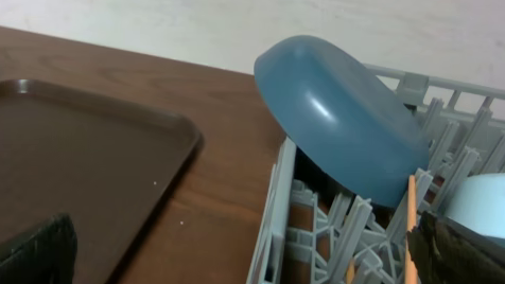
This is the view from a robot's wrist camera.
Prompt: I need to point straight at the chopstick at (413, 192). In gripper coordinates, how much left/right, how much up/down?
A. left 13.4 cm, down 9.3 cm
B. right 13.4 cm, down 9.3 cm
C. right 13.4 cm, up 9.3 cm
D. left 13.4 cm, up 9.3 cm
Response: B. right 13.4 cm, down 9.3 cm

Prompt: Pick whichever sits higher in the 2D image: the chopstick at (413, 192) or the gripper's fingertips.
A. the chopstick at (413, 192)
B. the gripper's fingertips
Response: A. the chopstick at (413, 192)

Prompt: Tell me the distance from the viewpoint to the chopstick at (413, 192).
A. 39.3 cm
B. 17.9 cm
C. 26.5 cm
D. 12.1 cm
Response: C. 26.5 cm

